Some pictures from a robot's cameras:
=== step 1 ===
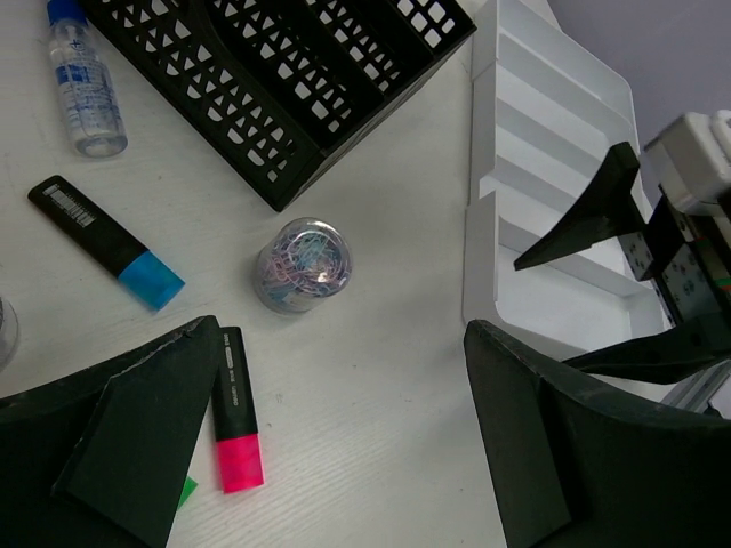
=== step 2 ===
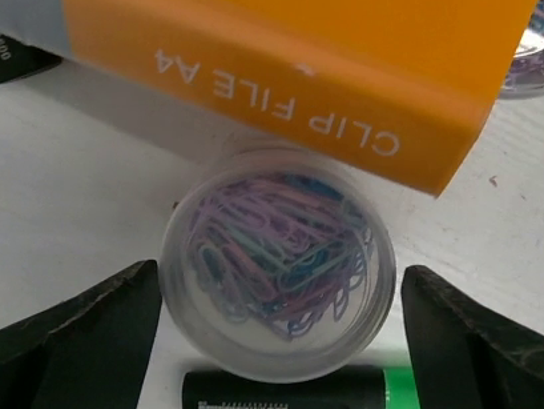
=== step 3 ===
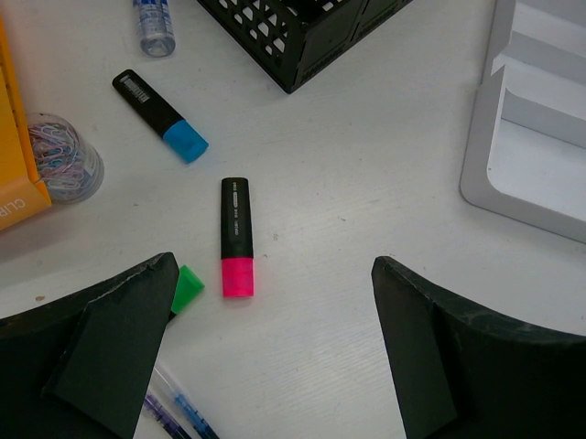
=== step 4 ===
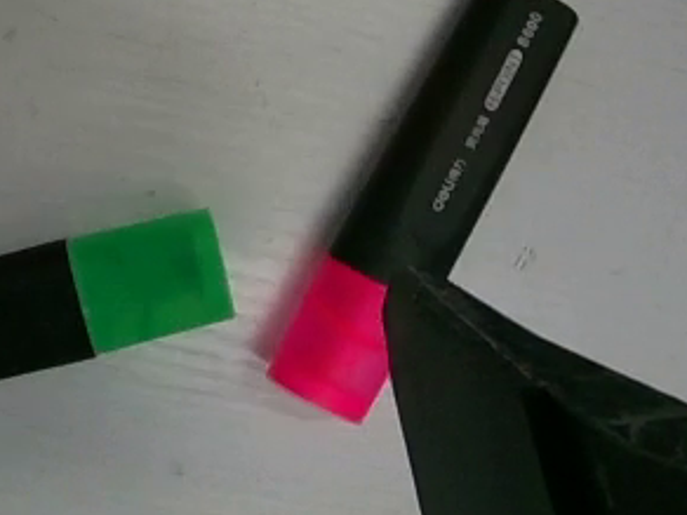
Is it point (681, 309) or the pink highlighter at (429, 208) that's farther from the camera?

Point (681, 309).

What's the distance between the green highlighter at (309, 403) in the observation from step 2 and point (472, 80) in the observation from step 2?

0.132 metres.

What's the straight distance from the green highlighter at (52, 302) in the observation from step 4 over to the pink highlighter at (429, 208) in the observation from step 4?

0.084 metres.

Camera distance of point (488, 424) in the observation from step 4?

0.110 metres.

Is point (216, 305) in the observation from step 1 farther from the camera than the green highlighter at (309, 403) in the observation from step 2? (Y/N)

Y.

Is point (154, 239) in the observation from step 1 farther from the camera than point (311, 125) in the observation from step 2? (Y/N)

Y.

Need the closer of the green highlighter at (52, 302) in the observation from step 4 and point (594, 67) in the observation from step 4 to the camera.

The green highlighter at (52, 302) in the observation from step 4.

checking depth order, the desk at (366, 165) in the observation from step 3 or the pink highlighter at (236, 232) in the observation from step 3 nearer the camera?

The pink highlighter.

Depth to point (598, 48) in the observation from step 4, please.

0.227 metres.

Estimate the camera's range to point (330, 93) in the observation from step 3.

0.364 metres.

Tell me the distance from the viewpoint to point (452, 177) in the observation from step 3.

0.363 metres.

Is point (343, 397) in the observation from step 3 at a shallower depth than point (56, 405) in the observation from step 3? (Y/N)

N.

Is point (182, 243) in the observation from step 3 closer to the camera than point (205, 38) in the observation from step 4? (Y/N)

N.

